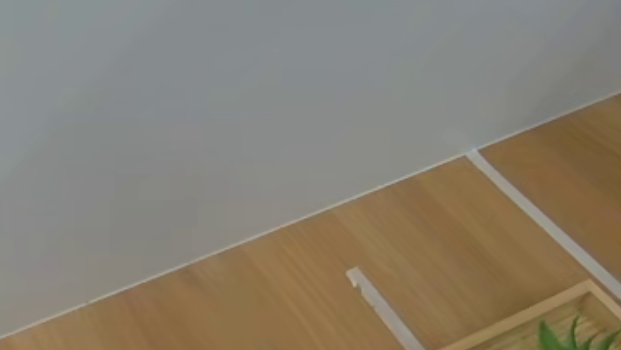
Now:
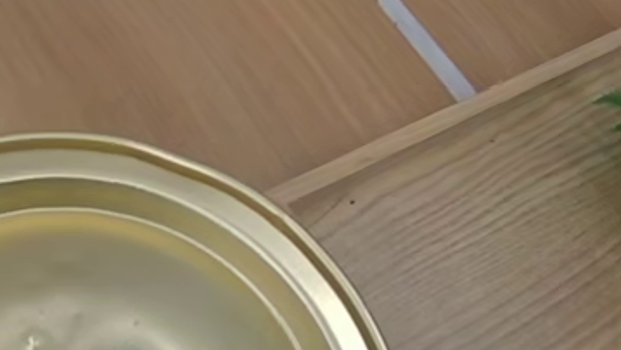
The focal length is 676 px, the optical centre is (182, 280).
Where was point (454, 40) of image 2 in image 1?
[413, 316]
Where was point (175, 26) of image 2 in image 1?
[225, 315]
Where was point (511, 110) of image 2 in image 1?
out of view
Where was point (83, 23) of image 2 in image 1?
[168, 315]
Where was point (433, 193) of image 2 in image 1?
out of view
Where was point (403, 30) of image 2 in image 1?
[378, 311]
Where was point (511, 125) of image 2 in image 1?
out of view
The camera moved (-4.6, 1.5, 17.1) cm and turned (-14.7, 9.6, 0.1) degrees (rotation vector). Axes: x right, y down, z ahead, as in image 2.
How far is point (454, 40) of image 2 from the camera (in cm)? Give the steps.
In image 1: (413, 316)
Lens distortion: small
Corrected for the turn = (413, 316) rotated by (14.7, -9.6, -0.1) degrees = (295, 142)
Parallax in x = 295 − 454 = -159 px
Pixels from centre = 295 − 182 = 113 px
Depth = (focal length × move right − pixels from centre × move ahead) / parallax = (676 × (-4.6) − 113 × 17.1) / (-159) = (-3109.6 − 1932.3) / (-159) = -5041.9 / (-159) = 31.7 cm
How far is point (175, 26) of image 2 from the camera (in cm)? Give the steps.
In image 1: (225, 315)
Lens distortion: small
Corrected for the turn = (225, 315) rotated by (14.7, -9.6, -0.1) degrees = (110, 139)
Parallax in y = 139 − 26 = 113 px
Pixels from centre = 139 − 280 = -141 px
Depth = (focal length × move down − pixels from centre × move ahead) / parallax = (676 × 1.5 − (-141) × 17.1) / 113 = (1014 − (-2411.1)) / 113 = 3425.1 / 113 = 30.3 cm
